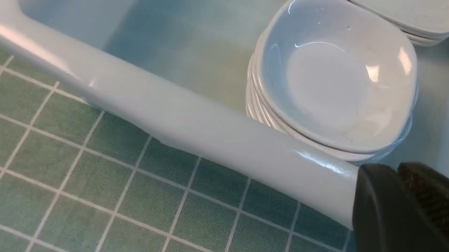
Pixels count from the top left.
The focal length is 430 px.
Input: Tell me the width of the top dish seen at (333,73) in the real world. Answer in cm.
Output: 12.9 cm
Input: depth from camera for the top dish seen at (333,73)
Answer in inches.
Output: 14.2 in
